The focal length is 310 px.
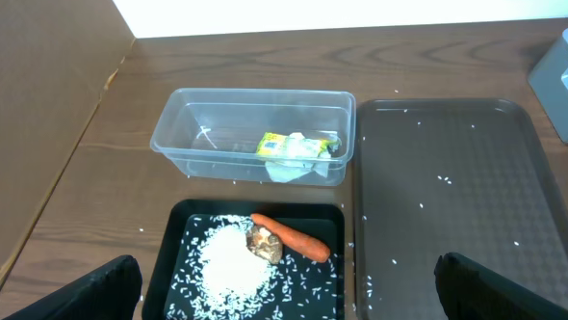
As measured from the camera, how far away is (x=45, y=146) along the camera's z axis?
59.2 centimetres

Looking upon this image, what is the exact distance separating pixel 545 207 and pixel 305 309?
0.384 meters

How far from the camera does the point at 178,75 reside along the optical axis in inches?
28.71

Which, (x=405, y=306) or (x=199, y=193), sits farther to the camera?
(x=199, y=193)

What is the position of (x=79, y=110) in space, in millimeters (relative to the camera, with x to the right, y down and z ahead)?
(-435, -105, 667)

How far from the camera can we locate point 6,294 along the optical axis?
502 mm

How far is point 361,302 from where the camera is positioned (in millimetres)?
424

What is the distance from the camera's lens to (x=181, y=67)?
74.0cm

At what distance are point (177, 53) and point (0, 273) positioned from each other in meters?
0.555

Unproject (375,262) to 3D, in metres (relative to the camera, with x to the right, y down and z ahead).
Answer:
(0.133, 0.148, 0.448)

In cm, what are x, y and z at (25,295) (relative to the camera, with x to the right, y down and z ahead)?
(-40.9, 21.4, 49.7)

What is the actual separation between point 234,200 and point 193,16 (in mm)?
495

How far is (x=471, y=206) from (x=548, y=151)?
17.3 centimetres

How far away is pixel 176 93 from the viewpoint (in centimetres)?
55.4

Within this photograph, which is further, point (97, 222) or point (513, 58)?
point (513, 58)

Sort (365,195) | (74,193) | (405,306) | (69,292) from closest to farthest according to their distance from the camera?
(69,292), (405,306), (365,195), (74,193)

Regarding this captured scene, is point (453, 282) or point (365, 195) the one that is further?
point (365, 195)

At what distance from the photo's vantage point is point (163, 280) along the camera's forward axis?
1.523 feet

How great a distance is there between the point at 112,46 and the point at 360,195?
0.680m

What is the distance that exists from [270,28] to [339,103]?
0.368 metres

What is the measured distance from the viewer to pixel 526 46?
0.628 m

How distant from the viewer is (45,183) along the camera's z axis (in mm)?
595

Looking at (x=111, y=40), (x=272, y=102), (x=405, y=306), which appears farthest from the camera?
(x=111, y=40)
